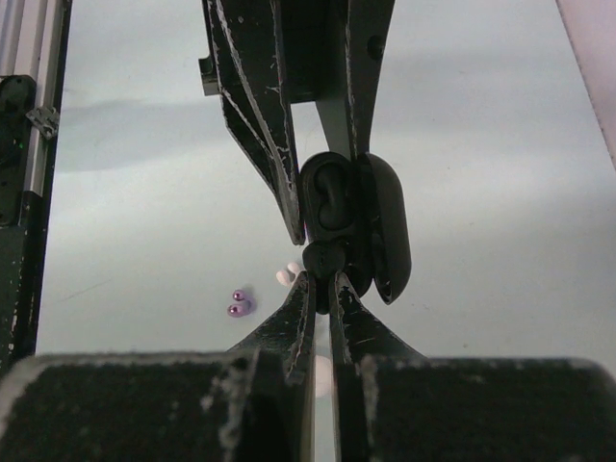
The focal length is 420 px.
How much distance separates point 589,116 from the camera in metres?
0.55

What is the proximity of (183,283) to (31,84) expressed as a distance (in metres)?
0.32

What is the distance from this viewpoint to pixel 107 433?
31 millimetres

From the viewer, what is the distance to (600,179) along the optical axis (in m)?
0.52

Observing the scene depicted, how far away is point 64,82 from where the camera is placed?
1.789 feet

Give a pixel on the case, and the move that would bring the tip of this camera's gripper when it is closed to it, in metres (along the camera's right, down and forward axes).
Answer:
[339, 207], offset (0.007, -0.027, 0.020)

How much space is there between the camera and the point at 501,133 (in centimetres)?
53.6

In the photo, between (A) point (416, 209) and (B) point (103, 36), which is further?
(B) point (103, 36)

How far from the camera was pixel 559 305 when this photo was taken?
46.4cm

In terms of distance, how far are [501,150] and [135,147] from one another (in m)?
0.46

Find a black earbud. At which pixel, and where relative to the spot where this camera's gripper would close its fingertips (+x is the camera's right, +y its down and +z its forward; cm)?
(322, 258), offset (0.0, -0.6, 2.7)

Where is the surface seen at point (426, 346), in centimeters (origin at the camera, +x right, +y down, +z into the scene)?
(13.0, 12.7, 44.6)

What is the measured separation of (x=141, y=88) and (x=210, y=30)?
41.7 cm

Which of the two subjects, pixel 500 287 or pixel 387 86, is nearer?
pixel 500 287

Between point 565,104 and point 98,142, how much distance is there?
618 mm

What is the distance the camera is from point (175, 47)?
566mm

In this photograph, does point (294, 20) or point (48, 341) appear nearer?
point (294, 20)

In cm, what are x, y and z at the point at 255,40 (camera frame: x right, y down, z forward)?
(-1.9, -6.9, 15.1)

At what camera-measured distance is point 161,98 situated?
0.54 m
